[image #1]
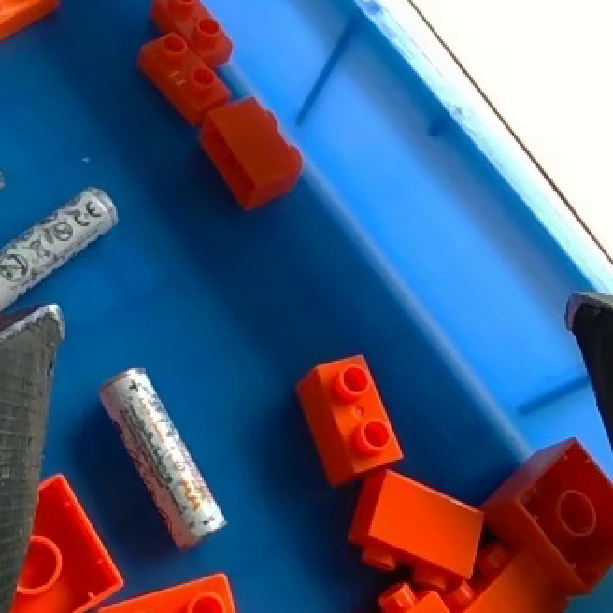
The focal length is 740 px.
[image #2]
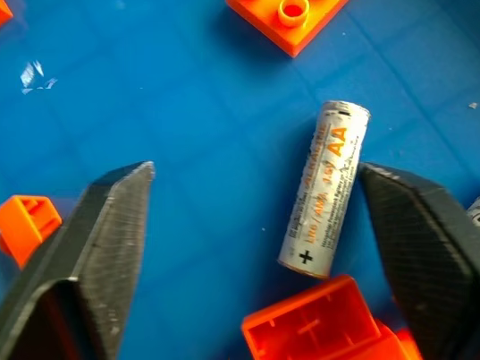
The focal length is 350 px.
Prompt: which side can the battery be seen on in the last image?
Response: right

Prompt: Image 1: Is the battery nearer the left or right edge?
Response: left

